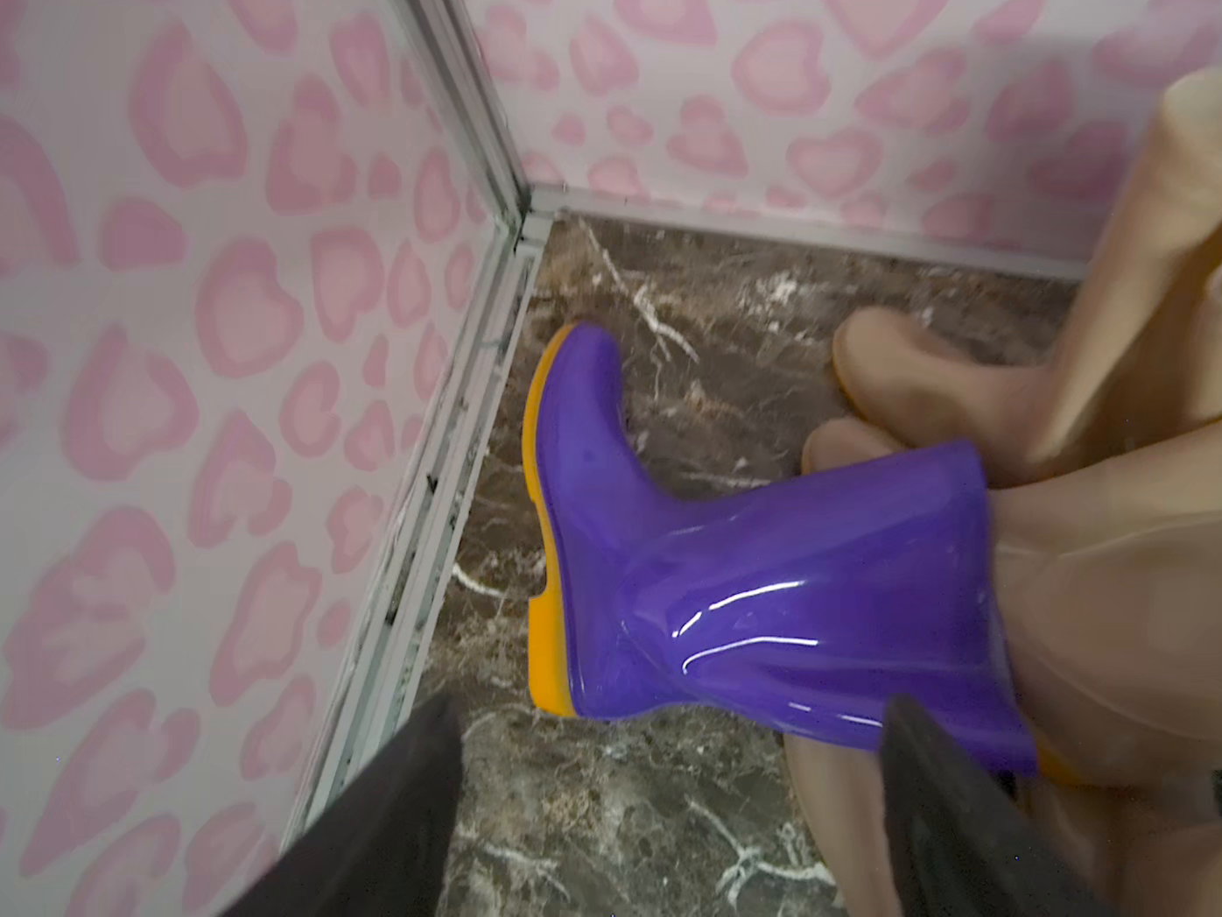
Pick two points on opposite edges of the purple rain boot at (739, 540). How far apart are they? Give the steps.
Physical size ≈ 26.0 cm
Opposite edges: (540, 515), (988, 572)
Size in the image = √((988 − 540)² + (572 − 515)²) = 452 px
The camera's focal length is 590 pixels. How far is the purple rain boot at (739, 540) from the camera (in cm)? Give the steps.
Depth = focal length × physical size / size in the image = 590 × 26.0 / 452 = 33.9 cm
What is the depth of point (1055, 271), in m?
0.497
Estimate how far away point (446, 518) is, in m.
0.464
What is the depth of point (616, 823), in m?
0.371
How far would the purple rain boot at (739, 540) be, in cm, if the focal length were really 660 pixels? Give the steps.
Depth = focal length × physical size / size in the image = 660 × 26.0 / 452 = 38.0 cm
